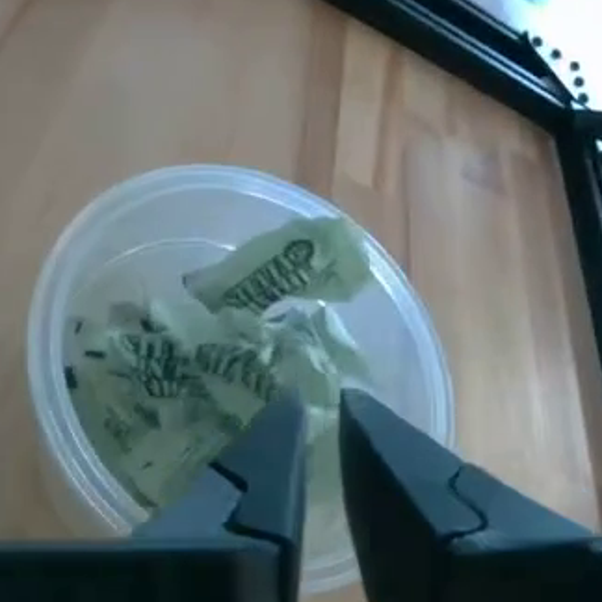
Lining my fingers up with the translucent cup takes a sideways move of 1.6 in to the left.
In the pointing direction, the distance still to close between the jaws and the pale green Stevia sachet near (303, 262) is 2.5 in.
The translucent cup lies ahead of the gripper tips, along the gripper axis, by 2.4 in.
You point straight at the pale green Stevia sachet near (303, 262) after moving 0.1 in to the left and 0.5 in up.
